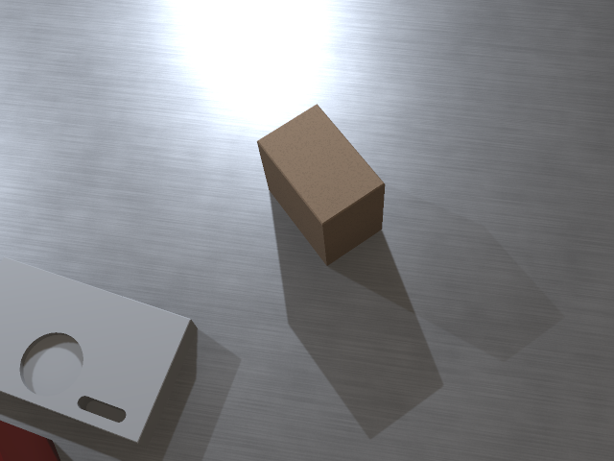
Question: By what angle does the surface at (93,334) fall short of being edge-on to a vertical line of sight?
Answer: 90 deg

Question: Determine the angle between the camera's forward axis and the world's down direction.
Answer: 24 deg

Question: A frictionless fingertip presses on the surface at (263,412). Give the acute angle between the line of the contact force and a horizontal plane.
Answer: 90 deg

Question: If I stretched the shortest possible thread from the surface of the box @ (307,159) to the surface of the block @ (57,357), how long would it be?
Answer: 9.3 centimetres

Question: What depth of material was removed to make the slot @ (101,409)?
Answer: 1.6 centimetres

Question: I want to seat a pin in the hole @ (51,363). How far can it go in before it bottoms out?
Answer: 0.5 centimetres

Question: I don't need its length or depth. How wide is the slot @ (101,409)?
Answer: 0.8 centimetres

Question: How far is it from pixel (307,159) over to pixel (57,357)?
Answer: 19.9 centimetres

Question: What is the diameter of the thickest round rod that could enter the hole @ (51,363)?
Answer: 4.0 centimetres

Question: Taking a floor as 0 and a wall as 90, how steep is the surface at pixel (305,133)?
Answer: 0 deg

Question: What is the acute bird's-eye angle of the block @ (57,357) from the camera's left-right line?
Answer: 20 deg

